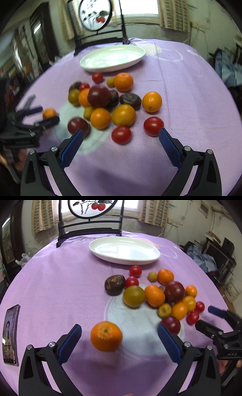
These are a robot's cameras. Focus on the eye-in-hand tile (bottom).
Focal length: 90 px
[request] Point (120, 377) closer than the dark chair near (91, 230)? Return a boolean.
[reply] True
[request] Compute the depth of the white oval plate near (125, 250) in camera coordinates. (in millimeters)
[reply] The depth is 323 mm.
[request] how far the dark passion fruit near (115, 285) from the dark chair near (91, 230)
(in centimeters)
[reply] Close to 44.8 cm.
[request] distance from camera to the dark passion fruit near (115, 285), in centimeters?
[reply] It's 17.2 cm away.
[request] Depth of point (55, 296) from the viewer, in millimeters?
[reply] Roughly 169 mm.
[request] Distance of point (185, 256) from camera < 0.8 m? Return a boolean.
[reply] True
